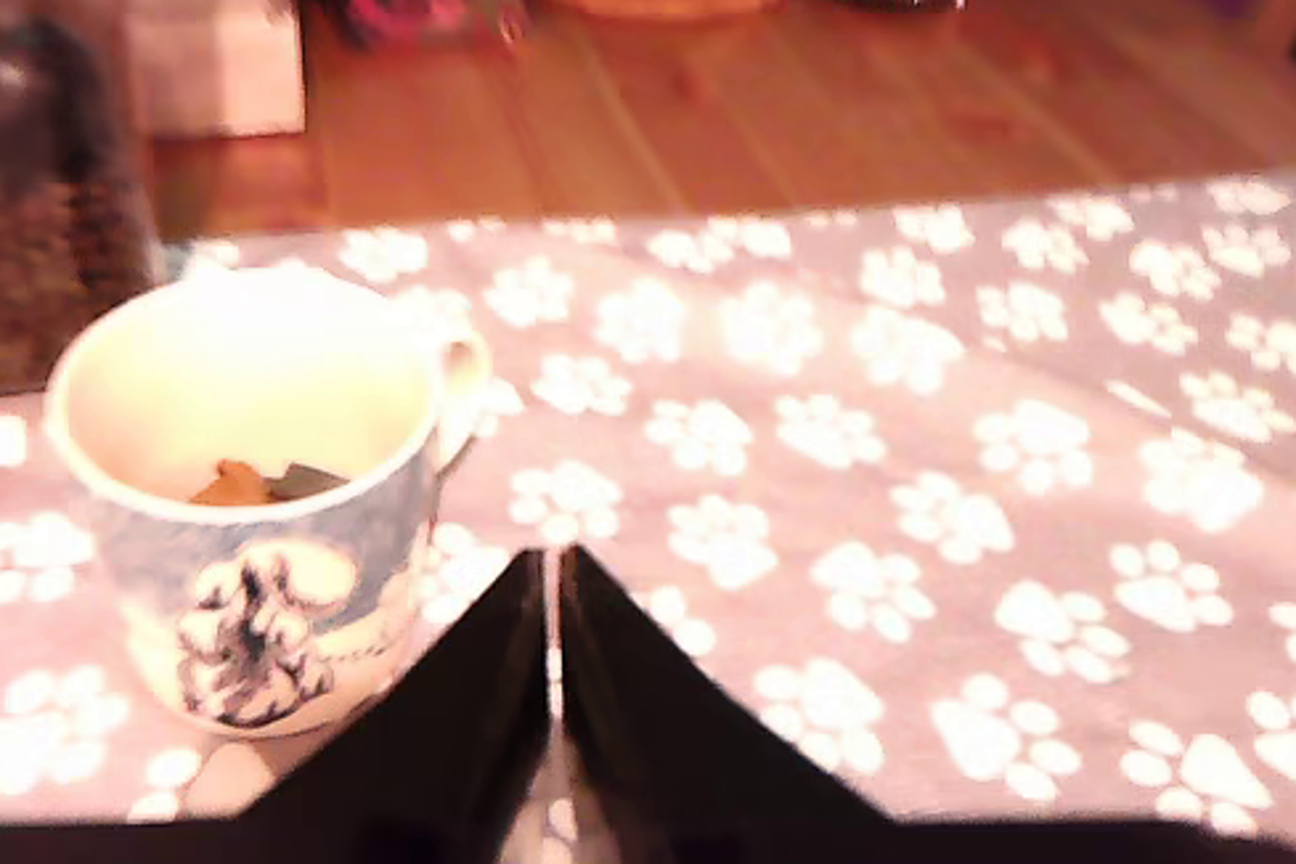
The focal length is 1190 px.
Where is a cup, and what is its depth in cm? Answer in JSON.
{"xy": [266, 613], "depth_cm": 24.6}
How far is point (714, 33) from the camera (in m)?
0.611
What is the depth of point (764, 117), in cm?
54.0
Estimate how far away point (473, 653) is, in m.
0.102
